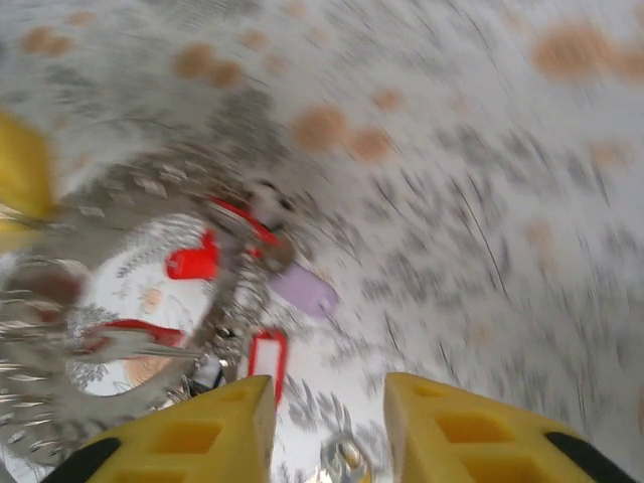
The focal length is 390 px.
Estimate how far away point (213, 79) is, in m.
0.329
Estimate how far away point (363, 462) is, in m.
0.207
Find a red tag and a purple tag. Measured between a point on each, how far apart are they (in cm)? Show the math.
Red tag: pixel (269, 344), depth ≈ 24.0 cm
Purple tag: pixel (298, 286), depth ≈ 24.9 cm
Gap across the image ≈ 3.9 cm
Depth gap = 24.9 − 24.0 = 0.9 cm
Straight-line distance = √(gap across the image² + depth gap²) = √(3.9² + 0.9²) = 4.0 cm
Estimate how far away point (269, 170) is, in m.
0.284
